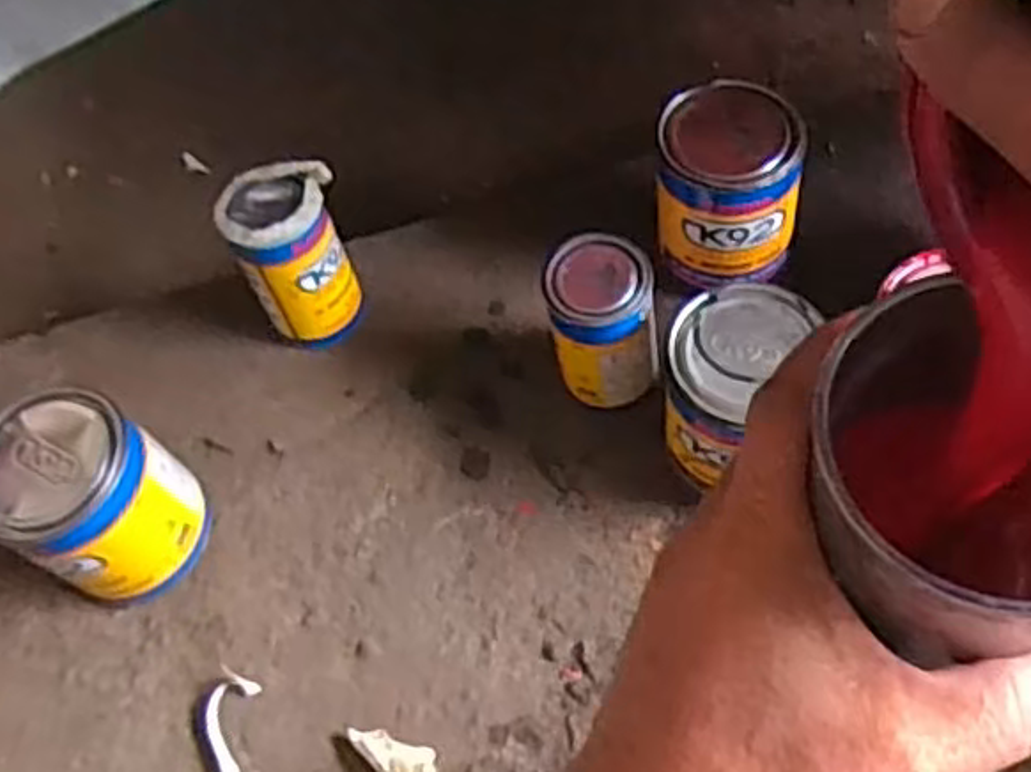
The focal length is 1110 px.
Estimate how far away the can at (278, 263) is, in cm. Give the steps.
Endpoints: (265, 164), (310, 344)
Physical span ≈ 14.1 cm
Span in the image = √((310 - 265)² + (344 - 164)²) = 186 px
Distance from the camera = focal length × physical span / span in the image = 1110 × 14.1 / 186 = 84.1 cm
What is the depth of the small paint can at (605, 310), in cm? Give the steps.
Endpoints: (589, 232), (619, 408)
Physical span ≈ 12.6 cm
Span in the image = √((619 - 589)² + (408 - 232)²) = 179 px
Distance from the camera = focal length × physical span / span in the image = 1110 × 12.6 / 179 = 78.1 cm
